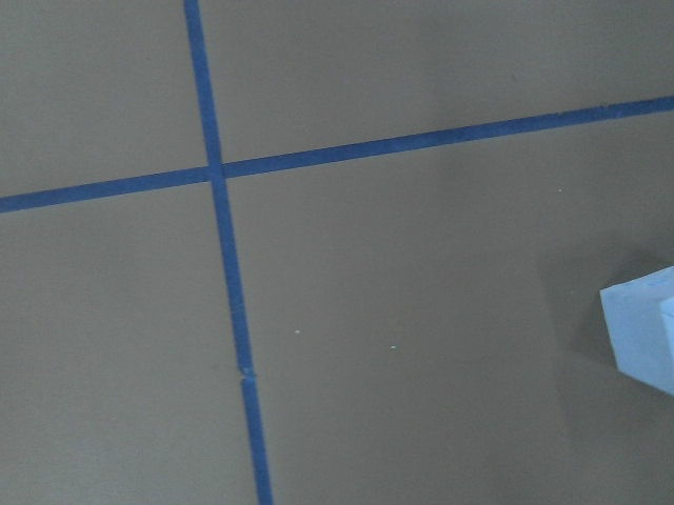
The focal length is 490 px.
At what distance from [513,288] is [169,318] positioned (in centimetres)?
23.5

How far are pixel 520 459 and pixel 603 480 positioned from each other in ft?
0.212

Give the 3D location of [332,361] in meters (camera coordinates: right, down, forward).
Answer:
(-0.004, 0.072, 0.334)

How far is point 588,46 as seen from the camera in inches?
13.28

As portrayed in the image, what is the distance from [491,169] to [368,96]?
0.098 metres

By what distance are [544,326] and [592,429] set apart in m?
0.083

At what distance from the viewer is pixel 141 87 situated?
31.9 centimetres

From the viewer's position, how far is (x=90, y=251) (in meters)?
0.321

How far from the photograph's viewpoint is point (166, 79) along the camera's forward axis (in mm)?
320

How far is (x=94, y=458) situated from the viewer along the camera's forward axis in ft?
1.068

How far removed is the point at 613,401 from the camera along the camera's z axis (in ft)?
1.141

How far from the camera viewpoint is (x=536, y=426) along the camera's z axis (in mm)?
345

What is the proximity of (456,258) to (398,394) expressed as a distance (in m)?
0.102

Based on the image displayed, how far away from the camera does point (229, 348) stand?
32.9cm

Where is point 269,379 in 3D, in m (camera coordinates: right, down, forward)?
(-0.046, 0.084, 0.331)

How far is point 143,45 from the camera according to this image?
31.9cm

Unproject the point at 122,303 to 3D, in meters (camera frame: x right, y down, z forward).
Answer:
(-0.142, 0.032, 0.323)

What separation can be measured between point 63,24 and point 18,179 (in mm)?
104
